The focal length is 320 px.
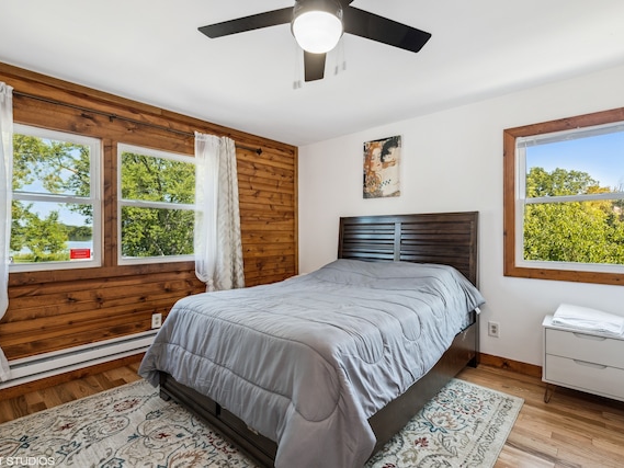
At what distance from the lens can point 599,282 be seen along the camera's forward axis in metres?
2.35

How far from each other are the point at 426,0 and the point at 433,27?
0.86 feet

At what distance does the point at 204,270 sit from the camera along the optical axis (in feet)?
11.1

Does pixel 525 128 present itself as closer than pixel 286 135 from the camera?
Yes

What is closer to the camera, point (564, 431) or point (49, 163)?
point (564, 431)

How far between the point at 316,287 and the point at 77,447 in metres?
1.81

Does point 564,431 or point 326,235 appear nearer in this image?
point 564,431

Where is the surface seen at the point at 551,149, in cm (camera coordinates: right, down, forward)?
(200, -71, 265)

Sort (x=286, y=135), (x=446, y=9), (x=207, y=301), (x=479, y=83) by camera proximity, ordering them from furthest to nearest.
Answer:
(x=286, y=135) → (x=479, y=83) → (x=207, y=301) → (x=446, y=9)

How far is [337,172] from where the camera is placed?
407 cm

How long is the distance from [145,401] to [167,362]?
0.46 m

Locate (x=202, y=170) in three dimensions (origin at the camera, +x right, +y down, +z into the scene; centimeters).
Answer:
(-114, -66, 337)

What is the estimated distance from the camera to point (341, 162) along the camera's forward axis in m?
4.02

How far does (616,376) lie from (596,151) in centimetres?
162

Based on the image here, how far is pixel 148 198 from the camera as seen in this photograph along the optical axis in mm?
3171

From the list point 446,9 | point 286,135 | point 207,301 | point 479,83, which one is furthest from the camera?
point 286,135

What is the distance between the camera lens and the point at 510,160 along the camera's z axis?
276cm

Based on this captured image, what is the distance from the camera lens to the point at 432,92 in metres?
2.75

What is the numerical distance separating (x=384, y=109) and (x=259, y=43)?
1.49 metres

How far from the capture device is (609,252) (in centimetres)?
238

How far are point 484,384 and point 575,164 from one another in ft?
6.23

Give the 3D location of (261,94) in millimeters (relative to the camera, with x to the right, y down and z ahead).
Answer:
(-440, -1225, 2841)

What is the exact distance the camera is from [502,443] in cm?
181
